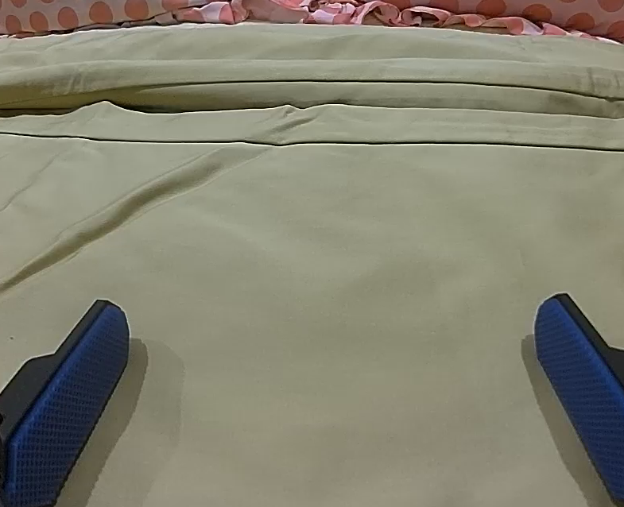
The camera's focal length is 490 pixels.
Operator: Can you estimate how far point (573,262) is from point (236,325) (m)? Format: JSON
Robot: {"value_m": 0.093}
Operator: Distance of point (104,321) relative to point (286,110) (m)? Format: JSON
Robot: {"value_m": 0.142}
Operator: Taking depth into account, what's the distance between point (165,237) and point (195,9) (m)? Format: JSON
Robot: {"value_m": 0.346}
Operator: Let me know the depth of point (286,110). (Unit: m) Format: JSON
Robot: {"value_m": 0.213}
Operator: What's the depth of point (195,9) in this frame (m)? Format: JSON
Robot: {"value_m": 0.406}
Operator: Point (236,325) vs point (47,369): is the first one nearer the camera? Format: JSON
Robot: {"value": false}
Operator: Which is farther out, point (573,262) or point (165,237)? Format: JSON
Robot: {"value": "point (165,237)"}
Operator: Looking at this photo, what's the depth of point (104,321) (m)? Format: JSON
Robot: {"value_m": 0.101}
